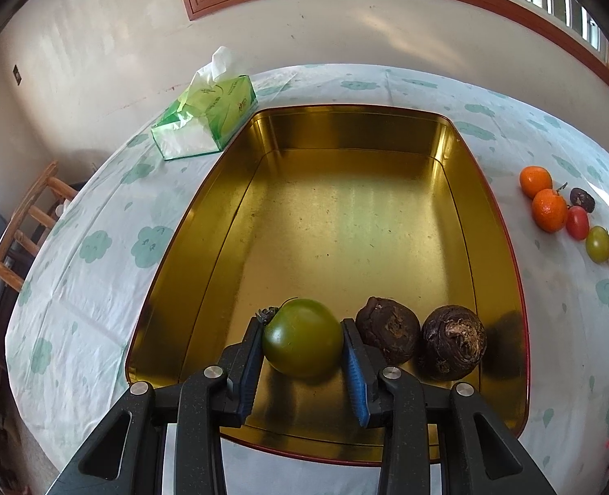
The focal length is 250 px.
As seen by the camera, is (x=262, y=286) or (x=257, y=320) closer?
(x=257, y=320)

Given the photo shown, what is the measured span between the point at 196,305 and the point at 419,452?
0.473 feet

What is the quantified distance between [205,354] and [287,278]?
70mm

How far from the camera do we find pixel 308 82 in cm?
37.7

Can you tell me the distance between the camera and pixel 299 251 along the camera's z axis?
0.551 ft

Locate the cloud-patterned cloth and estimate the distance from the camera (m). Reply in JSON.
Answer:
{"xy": [96, 244], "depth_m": 0.212}

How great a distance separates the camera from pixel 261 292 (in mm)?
153

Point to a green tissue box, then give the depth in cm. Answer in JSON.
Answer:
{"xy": [206, 117], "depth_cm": 23.4}

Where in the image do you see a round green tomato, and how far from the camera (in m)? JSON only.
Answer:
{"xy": [302, 336], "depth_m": 0.097}

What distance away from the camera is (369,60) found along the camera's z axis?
55.2cm

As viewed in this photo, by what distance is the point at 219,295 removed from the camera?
0.508 ft

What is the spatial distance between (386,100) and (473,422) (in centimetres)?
37.3

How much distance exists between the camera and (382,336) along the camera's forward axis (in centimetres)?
10.4

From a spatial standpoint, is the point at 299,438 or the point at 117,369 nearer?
the point at 299,438

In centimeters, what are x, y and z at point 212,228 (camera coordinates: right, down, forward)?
(-6.3, -1.3, 16.3)

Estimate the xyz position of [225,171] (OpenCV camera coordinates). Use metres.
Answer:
(-0.057, -0.055, 0.169)

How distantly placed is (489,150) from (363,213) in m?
0.199

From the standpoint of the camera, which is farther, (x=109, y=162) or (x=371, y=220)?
(x=109, y=162)

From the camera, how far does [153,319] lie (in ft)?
0.346

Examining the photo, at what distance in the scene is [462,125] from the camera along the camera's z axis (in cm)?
25.4
